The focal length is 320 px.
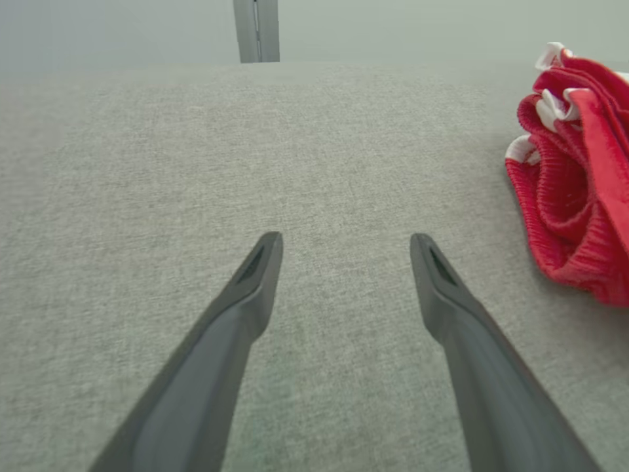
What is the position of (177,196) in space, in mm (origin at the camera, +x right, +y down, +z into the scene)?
(-69, -20, 165)

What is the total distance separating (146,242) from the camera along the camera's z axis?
14.6cm

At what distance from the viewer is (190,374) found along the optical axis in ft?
0.211

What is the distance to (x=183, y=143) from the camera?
0.196 metres

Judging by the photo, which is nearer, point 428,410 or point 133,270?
point 428,410

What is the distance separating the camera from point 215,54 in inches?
22.42

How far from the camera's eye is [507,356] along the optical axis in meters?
0.060

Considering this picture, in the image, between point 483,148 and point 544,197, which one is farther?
point 483,148

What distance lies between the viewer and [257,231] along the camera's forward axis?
151 mm

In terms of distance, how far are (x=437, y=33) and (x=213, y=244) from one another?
0.697m

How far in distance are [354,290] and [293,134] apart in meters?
0.118

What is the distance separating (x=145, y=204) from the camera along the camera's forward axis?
6.34 inches

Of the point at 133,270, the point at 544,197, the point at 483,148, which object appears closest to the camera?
the point at 133,270

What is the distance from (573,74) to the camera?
0.152 meters

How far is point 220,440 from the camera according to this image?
6.9 cm

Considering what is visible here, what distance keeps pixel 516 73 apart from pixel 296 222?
1.050 feet

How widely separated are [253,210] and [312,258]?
40 millimetres

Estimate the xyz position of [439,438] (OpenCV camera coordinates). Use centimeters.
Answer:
(4.1, 6.6, 10.2)

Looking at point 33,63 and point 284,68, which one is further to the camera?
point 33,63

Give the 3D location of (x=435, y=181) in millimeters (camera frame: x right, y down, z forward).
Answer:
(69, -31, 178)

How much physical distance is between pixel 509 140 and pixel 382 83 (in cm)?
12.0

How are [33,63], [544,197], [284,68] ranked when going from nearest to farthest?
[544,197] → [284,68] → [33,63]

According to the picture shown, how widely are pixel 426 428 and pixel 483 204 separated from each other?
4.61 inches
